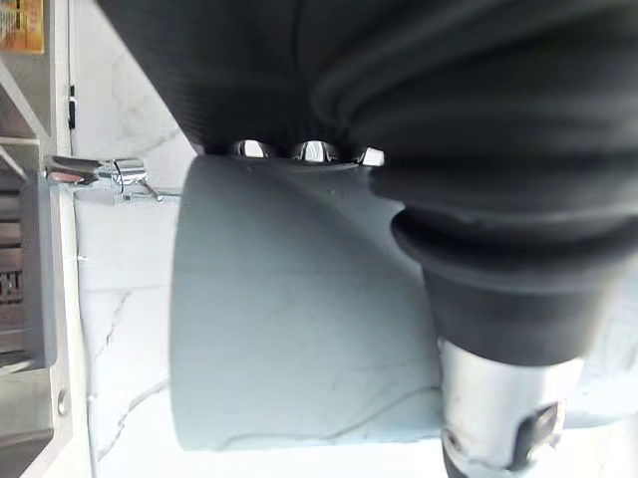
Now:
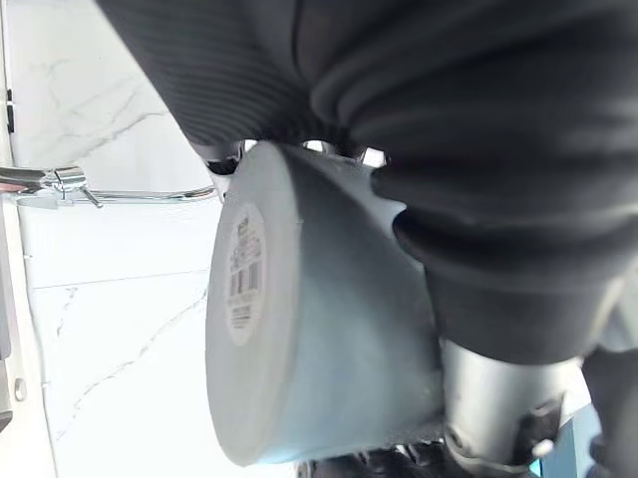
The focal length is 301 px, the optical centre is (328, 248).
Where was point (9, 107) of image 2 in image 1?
[71, 102]
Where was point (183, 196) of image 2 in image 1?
hidden
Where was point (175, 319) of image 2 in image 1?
hidden
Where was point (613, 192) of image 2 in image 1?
on the gripper
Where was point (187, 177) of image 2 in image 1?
hidden
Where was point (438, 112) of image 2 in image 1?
on the gripper
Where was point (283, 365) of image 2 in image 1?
out of view
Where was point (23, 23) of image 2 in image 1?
[87, 19]
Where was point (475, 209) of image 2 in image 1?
on the gripper
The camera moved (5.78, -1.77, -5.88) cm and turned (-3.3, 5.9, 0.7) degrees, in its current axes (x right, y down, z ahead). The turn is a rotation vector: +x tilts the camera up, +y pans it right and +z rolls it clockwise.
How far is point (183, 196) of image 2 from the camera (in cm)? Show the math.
Same point in image 1: hidden, so can't triangulate
Depth by eye ≈ 55.8 cm
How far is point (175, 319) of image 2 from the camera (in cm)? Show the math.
Same point in image 1: hidden, so can't triangulate
Depth by eye ≈ 54.8 cm
